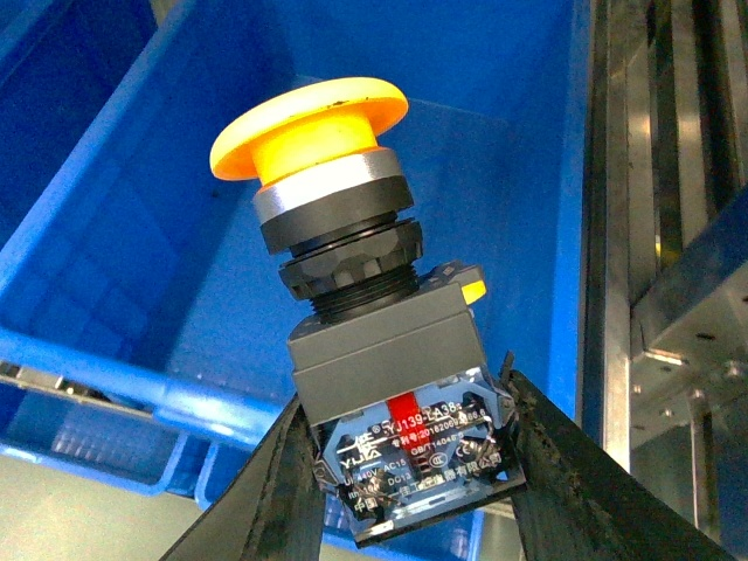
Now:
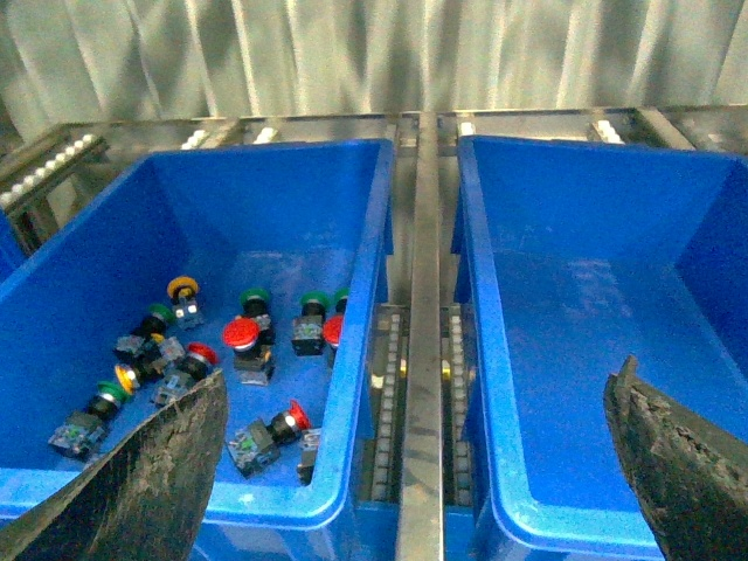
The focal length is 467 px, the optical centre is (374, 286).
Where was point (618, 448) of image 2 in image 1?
on the gripper
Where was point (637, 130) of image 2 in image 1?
out of view
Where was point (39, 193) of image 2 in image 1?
out of view
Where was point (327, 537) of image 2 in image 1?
out of view
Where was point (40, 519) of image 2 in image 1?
on the gripper
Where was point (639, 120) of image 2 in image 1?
out of view
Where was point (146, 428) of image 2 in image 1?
on the gripper
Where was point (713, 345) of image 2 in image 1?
out of view
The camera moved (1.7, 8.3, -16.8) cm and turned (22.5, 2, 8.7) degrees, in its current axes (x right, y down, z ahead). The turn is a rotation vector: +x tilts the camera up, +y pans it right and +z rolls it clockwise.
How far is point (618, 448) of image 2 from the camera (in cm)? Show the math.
Match in image 1: it moves with the camera, so can't triangulate
Depth ≈ 9.4 cm
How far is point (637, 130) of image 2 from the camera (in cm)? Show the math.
Match in image 1: out of view, so can't triangulate
Depth ≈ 91.6 cm
